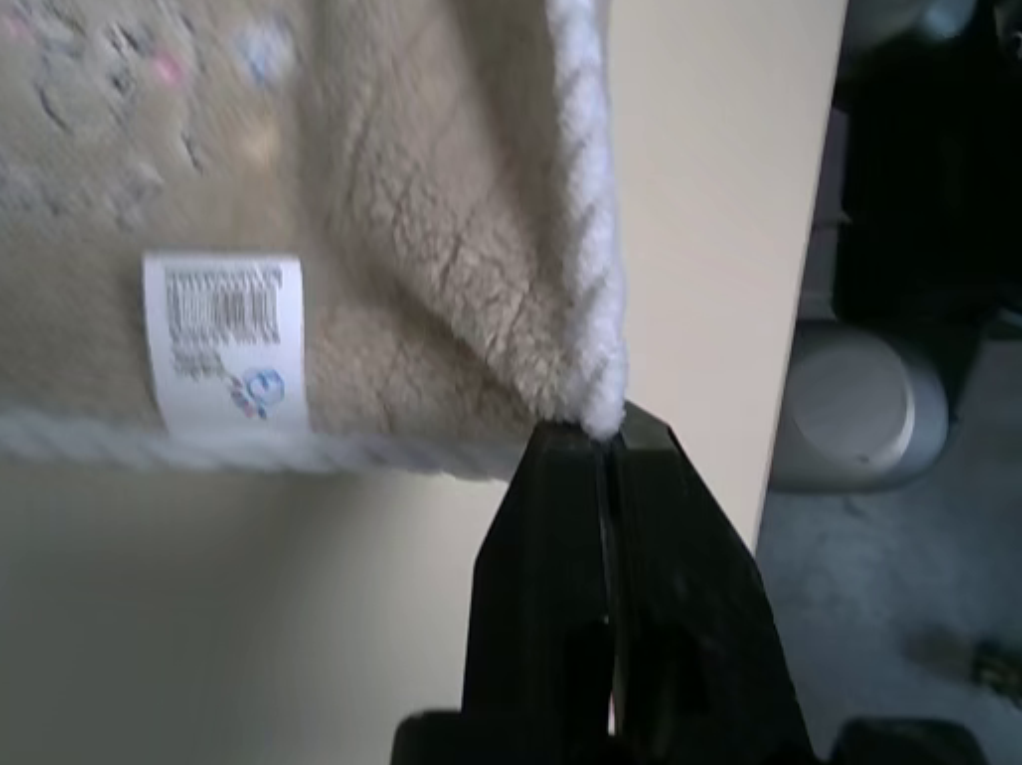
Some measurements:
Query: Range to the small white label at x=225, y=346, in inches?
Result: Looks like 6 in.
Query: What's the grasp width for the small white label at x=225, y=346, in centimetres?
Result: Probably around 3 cm.
